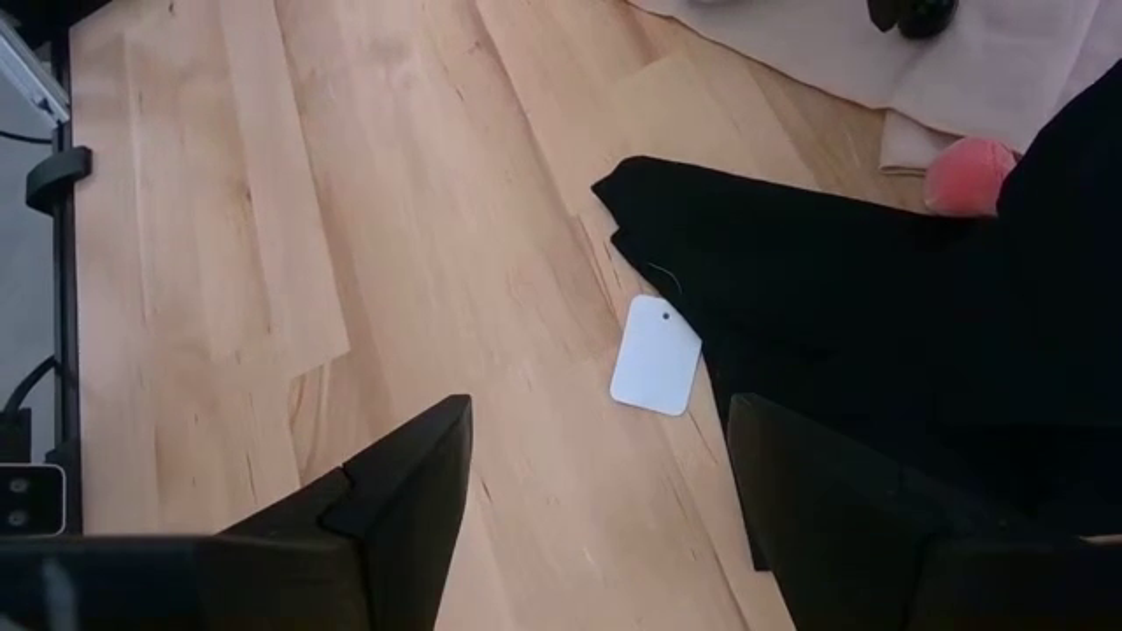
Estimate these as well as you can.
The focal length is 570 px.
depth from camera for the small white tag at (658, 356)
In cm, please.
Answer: Depth: 26.3cm.
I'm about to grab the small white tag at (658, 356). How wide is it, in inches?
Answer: 1.4in or so.
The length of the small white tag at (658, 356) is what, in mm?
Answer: 51mm end to end.
